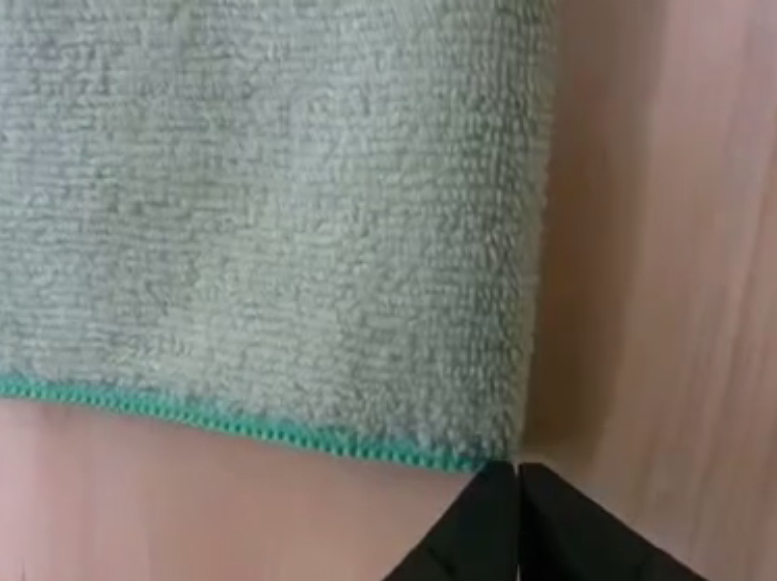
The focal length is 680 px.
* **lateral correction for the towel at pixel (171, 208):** Left.
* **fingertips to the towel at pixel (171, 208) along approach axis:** 1.7 centimeters.
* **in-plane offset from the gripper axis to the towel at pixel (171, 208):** Left: 5.8 centimeters; up: 4.4 centimeters.
